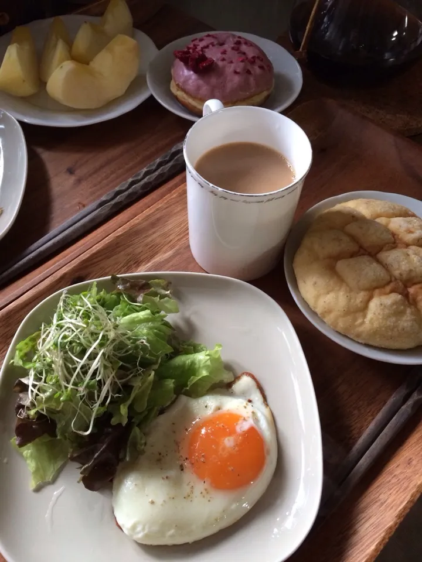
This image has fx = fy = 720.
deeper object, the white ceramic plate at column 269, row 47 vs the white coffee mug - The white ceramic plate.
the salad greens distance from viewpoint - 423 mm.
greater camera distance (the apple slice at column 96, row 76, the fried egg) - The apple slice.
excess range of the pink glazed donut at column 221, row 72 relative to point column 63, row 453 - 148 mm.
